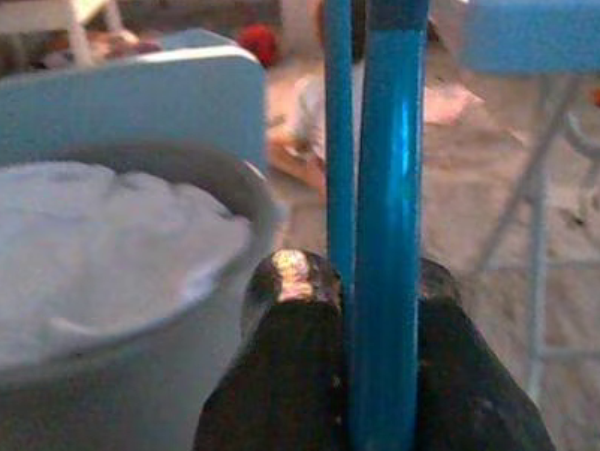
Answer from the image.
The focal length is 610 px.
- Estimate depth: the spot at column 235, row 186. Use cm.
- 53.5 centimetres
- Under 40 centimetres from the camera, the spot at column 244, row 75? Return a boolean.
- false
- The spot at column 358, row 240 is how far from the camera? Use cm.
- 6.3 centimetres
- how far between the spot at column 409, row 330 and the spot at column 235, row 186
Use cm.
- 48.2 centimetres
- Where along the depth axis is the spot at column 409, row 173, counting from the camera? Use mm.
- 63 millimetres
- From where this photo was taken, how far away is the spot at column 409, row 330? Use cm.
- 6.0 centimetres
